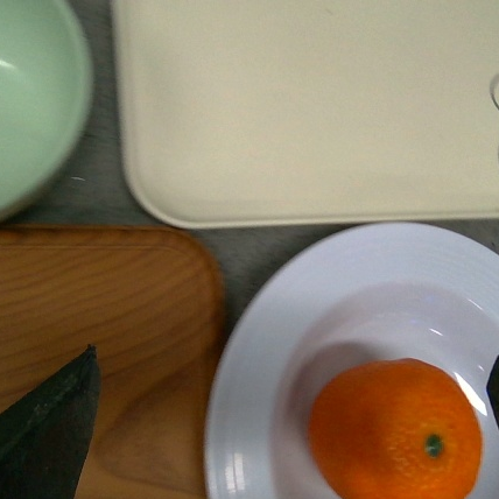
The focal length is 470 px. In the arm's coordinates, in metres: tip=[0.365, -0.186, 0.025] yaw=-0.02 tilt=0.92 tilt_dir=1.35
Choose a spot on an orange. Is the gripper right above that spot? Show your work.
Orange: at (394, 438)
Going straight down, the gripper lands at: (193, 422)
Error right in the picture ≈ 0.069 m
Error up in the picture ≈ -0.008 m
Picture right, in the arm's axes = (cos(yaw), sin(yaw)) = (cos(-0.02), sin(-0.02)) = (1.000, -0.020)
Picture up, in the arm's axes = (-sin(yaw), cos(yaw)) = (0.020, 1.000)
Move = error right × picture right + error up × picture up = 0.069 × (1.000, -0.020) + (-0.008) × (0.020, 1.000) = (0.069, -0.009) m
New position = tip + move = (0.365, -0.186) + (0.069, -0.009) = (0.434, -0.195) m
Length of the move = √(0.069² + (-0.009)²) = 0.070 m
Lined up (within 0.02 m)? 0.070 ≥ 0.02, so no
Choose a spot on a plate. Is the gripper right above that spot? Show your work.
Plate: at (253, 408)
Going straight down, the gripper lands at: (193, 422)
Error right in the picture ≈ 0.024 m
Error up in the picture ≈ 0.005 m
Picture right, in the arm's axes = (cos(yaw), sin(yaw)) = (cos(-0.02), sin(-0.02)) = (1.000, -0.020)
Picture up, in the arm's axes = (-sin(yaw), cos(yaw)) = (0.020, 1.000)
Move = error right × picture right + error up × picture up = 0.024 × (1.000, -0.020) + 0.005 × (0.020, 1.000) = (0.024, 0.005) m
New position = tip + move = (0.365, -0.186) + (0.024, 0.005) = (0.389, -0.181) m
Length of the move = √(0.024² + 0.005²) = 0.025 m
Lined up (within 0.02 m)? 0.025 ≥ 0.02, so no
